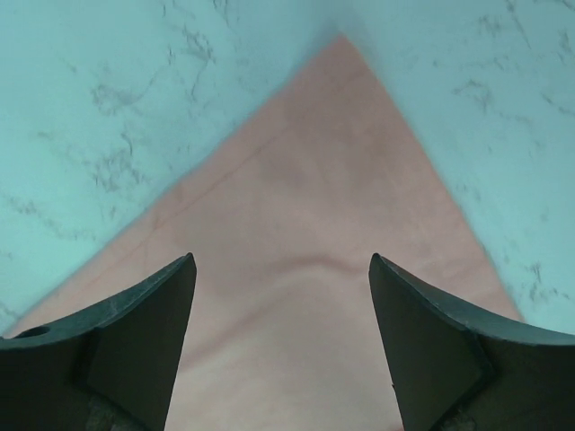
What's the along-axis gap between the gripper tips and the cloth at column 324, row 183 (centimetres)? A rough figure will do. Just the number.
7
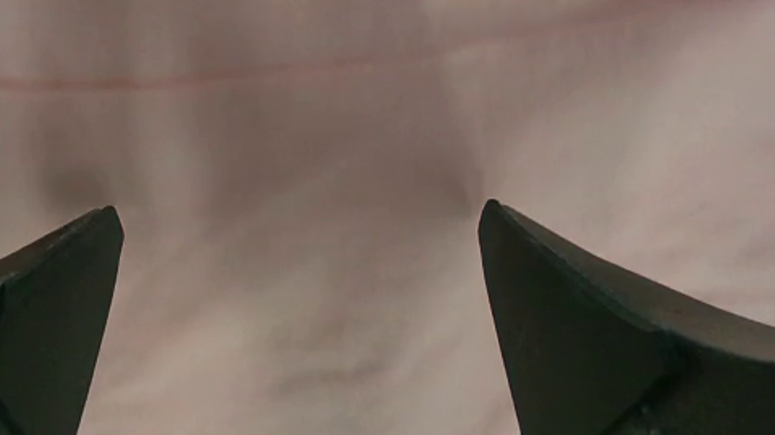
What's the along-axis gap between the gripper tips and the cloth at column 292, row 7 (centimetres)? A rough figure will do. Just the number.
4
